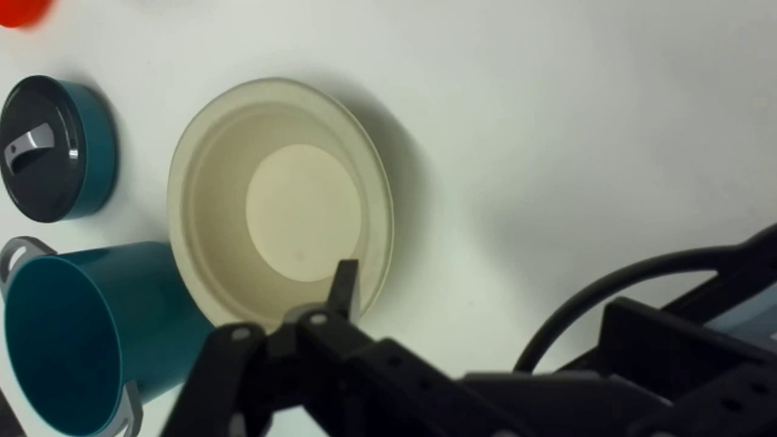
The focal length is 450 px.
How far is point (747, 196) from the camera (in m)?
0.195
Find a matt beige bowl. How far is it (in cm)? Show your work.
Location: (279, 195)
Opposite edges: (253, 81), (298, 305)
Apparent size = sqrt((298 - 253)**2 + (305 - 81)**2) = 228 px
Actual size ~ 13.5 cm
Distance = focal length * actual size / apparent size = 450 * 13.5 / 228 = 26.6 cm
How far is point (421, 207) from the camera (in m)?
0.255
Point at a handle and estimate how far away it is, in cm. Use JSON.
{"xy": [36, 247], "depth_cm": 27.6}
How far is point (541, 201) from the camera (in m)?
0.229
